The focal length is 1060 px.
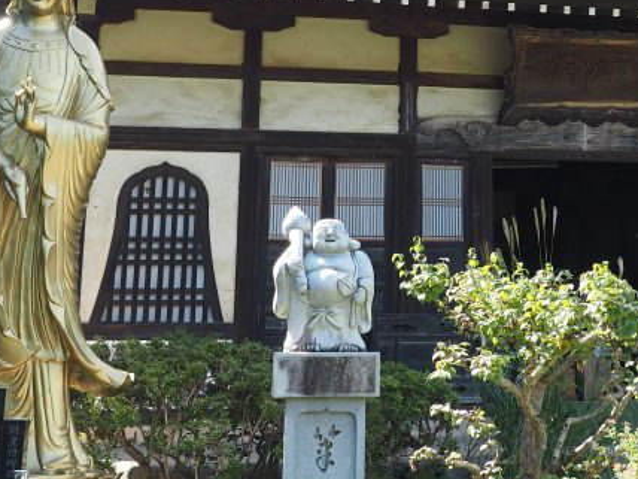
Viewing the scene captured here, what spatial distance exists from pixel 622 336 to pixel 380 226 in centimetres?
382

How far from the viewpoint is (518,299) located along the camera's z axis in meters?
7.20

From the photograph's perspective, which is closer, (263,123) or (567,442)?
(567,442)

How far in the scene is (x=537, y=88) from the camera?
34.5 ft

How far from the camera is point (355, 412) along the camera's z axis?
6.36 metres

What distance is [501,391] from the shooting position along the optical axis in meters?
9.09

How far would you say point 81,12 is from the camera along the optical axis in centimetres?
1008

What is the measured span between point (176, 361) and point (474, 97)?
14.1 ft

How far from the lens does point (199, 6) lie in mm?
10258

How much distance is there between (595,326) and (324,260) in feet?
6.44

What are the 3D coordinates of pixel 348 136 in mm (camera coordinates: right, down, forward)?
(284, -1007, 10460)

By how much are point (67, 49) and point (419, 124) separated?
4.75 metres

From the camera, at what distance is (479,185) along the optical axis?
10.5 m

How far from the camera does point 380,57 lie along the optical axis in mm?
10594

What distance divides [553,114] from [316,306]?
17.1 ft

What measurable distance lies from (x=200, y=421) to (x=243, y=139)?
326 centimetres

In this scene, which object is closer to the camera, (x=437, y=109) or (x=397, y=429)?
(x=397, y=429)

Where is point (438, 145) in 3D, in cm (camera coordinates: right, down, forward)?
(119, -93, 1052)

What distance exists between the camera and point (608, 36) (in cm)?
1019

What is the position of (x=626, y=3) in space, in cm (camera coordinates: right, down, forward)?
(282, -216, 935)
